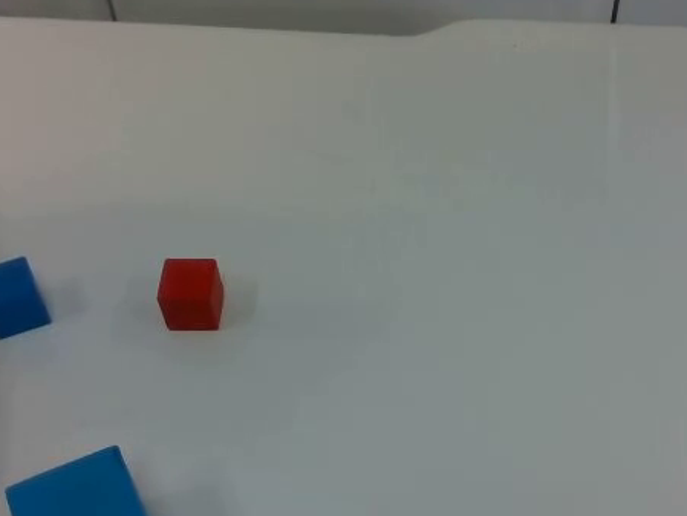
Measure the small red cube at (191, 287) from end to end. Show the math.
Real size ≈ 3.9 cm
Opposite edges: (191, 259), (191, 329)
Size in pixels = 329 - 259 = 70 px
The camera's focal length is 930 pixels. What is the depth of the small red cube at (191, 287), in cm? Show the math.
Distance = focal length × real size / size in pixels = 930 × 3.9 / 70 = 51.8 cm
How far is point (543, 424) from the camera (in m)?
0.473
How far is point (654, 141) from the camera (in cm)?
62.4
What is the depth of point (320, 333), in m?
0.518
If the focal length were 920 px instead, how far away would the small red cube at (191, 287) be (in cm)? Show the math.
Distance = focal length × real size / size in pixels = 920 × 3.9 / 70 = 51.3 cm
